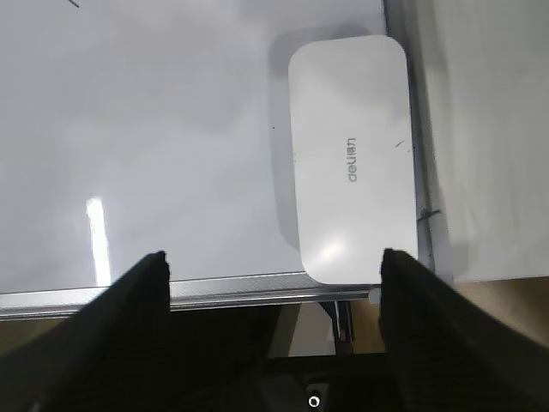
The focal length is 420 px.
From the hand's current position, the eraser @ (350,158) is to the right.
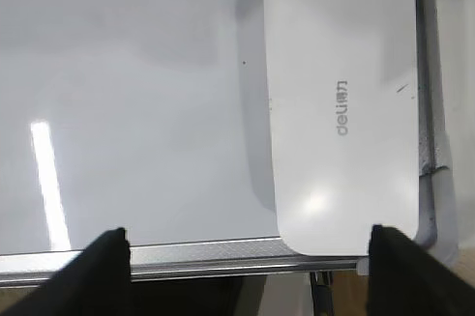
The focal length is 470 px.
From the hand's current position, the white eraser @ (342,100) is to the right.
